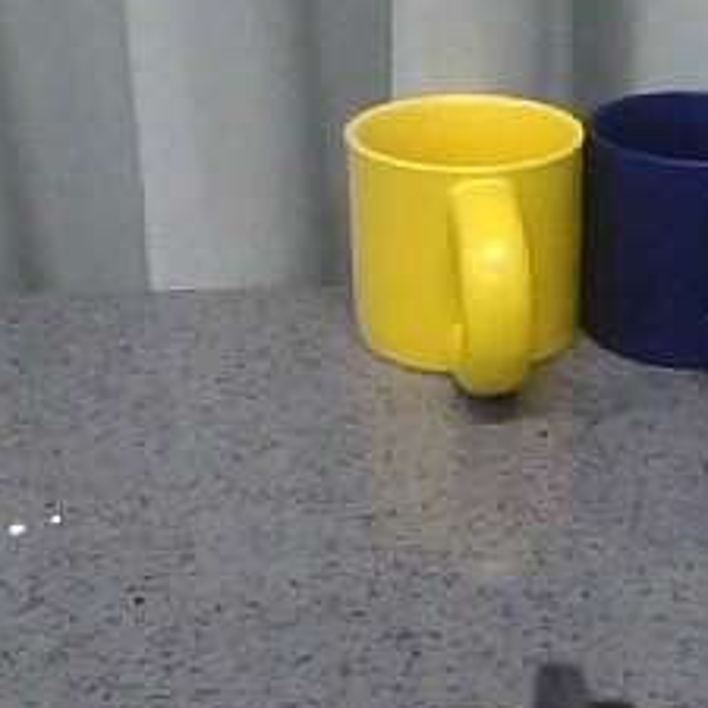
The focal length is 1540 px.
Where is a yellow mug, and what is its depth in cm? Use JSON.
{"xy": [464, 180], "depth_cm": 53.3}
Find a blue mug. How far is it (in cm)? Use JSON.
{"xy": [700, 177], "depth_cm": 53.8}
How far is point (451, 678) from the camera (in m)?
0.417
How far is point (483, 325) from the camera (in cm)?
52.0
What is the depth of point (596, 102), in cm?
63.9
